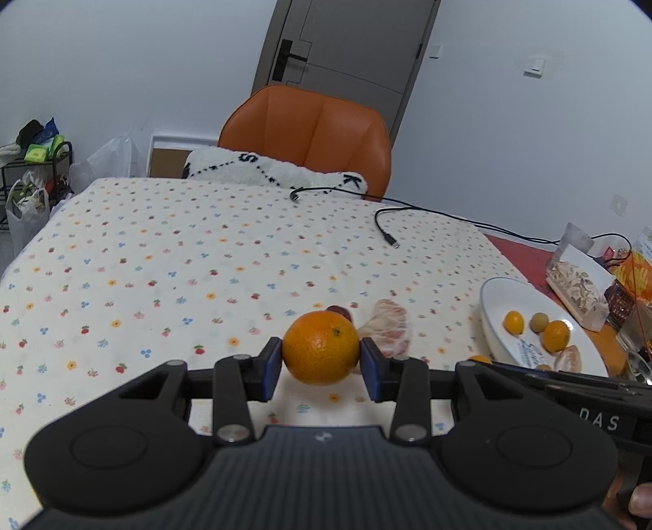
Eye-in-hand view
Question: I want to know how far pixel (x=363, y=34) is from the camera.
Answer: around 126 cm

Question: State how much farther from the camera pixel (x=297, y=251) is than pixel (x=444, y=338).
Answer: around 6 cm

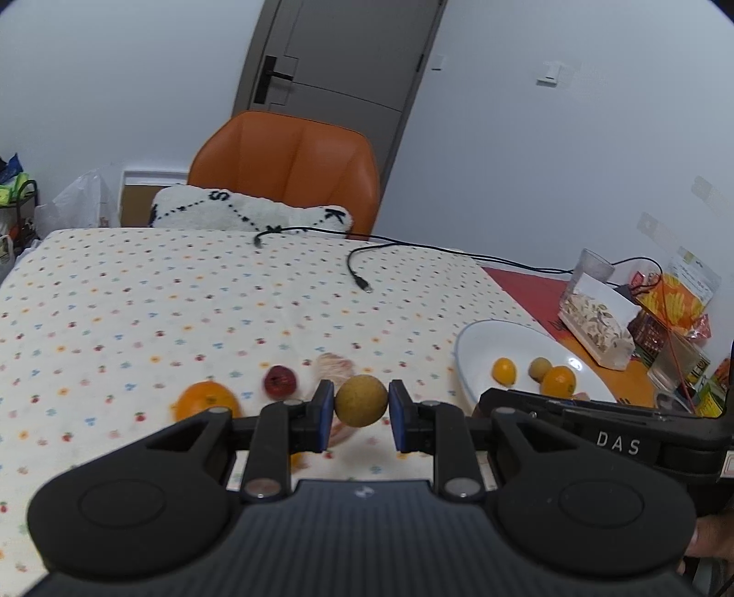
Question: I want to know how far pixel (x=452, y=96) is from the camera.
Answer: around 132 cm

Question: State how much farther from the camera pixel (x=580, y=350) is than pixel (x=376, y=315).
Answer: around 10 cm

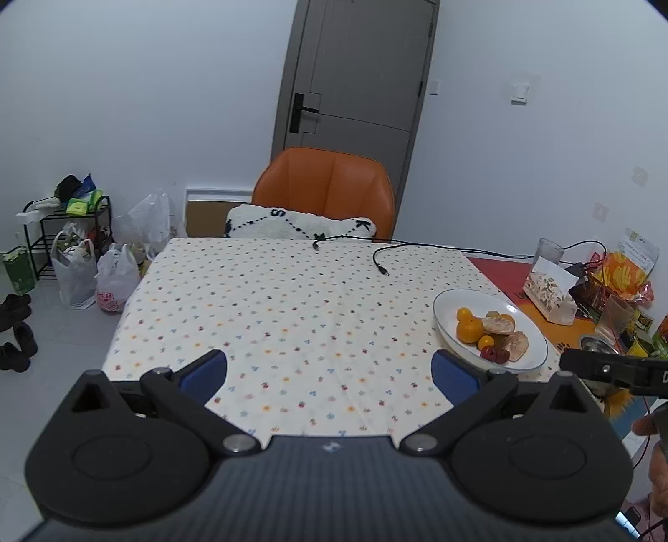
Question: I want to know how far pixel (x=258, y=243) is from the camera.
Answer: around 64 cm

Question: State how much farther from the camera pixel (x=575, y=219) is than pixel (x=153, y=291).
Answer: around 40 cm

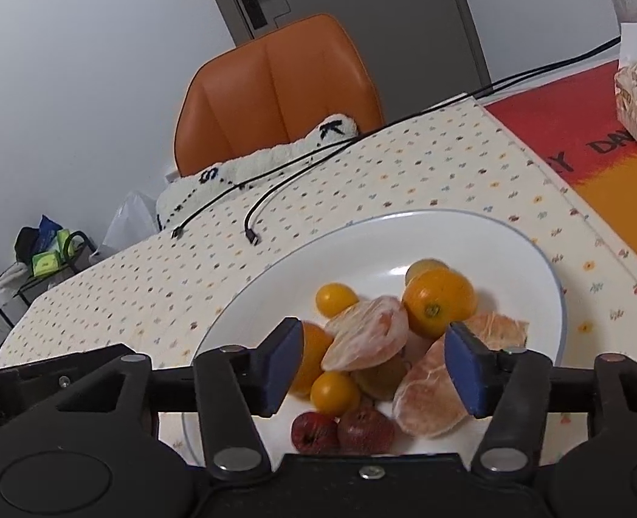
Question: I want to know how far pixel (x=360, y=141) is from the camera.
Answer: around 56 cm

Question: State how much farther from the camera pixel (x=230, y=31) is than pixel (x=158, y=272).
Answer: around 103 cm

